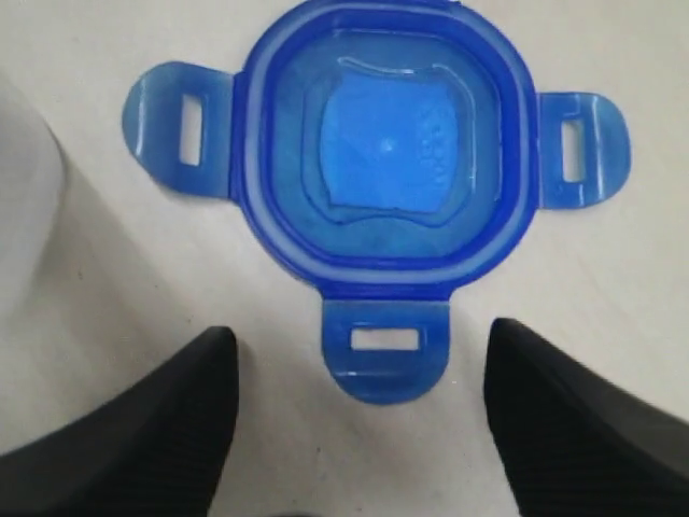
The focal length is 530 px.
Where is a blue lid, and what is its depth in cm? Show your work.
Pixel: (383, 139)
Opposite edges: (269, 249), (492, 26)
Span in pixels = √((492 − 269)² + (249 − 26)²) = 315 px
Actual span ≈ 9.1 cm
Depth = focal length × actual span / span in pixels = 530 × 9.1 / 315 = 15.3 cm
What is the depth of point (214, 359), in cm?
10.1
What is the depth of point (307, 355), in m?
0.139
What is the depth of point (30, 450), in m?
0.067
